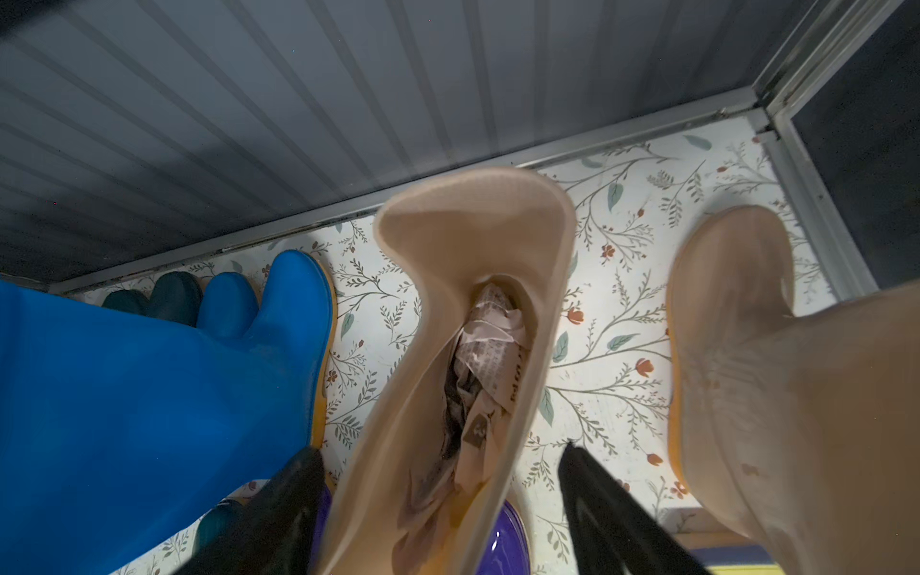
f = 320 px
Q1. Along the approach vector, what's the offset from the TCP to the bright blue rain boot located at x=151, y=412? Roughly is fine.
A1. Around 10 cm

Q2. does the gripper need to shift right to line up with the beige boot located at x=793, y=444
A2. Yes

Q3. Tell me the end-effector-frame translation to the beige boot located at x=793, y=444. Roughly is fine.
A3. Right: 17 cm, down: 5 cm, forward: 5 cm

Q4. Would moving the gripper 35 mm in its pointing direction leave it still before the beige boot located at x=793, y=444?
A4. Yes

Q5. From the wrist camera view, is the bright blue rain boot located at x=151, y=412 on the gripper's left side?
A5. Yes

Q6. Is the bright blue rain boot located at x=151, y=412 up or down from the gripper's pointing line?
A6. Down

